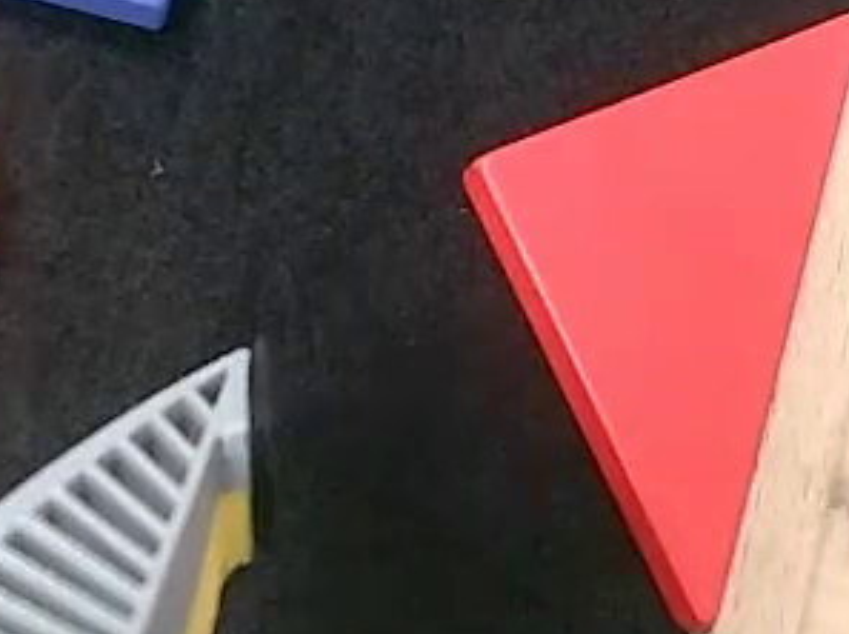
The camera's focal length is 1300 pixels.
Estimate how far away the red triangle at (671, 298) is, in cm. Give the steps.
Actual size ≈ 4.0 cm
Edge pixels: (495, 254), (786, 327)
Size in the image = √((786 − 495)² + (327 − 254)²) = 300 px
Depth = focal length × actual size / size in the image = 1300 × 4.0 / 300 = 17.3 cm
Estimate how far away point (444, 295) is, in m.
0.18
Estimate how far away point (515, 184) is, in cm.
17.6
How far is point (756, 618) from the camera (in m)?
0.16
